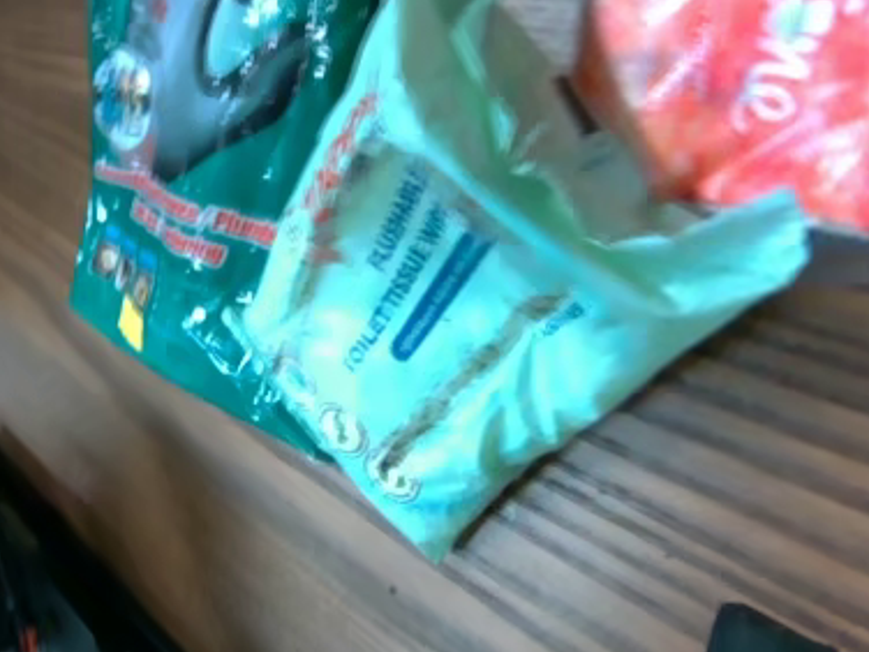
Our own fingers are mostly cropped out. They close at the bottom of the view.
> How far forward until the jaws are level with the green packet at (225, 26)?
Around 5.6 inches to go.
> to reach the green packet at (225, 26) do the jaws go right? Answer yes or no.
No
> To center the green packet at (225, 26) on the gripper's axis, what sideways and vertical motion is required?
It's 1.3 inches to the left and 2.8 inches up in the gripper's frame.
